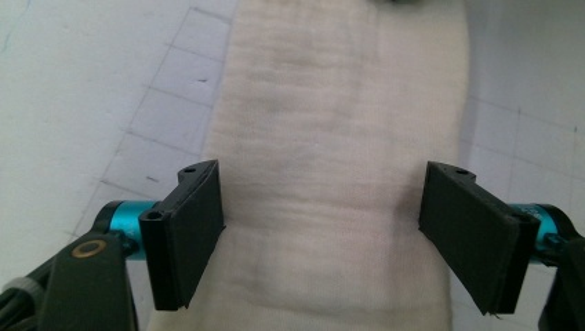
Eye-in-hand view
- is the spot at pixel [169, 305] more distant from the lens than the spot at pixel [511, 164]
Return a boolean.
- False
- What's the camera depth reading for the cloth at [331, 104]?
- About 11.9 centimeters
- depth from camera for the spot at pixel [171, 61]
- About 11.9 centimeters
